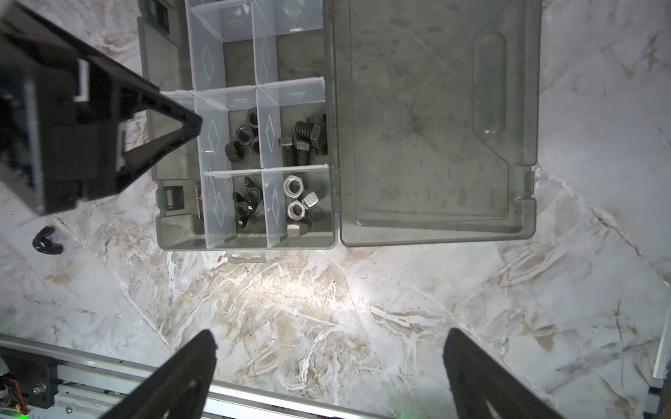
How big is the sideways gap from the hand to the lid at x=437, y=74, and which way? 11.6 centimetres right
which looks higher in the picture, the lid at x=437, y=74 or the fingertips the lid at x=437, y=74
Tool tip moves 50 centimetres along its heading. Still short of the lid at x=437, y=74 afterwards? no
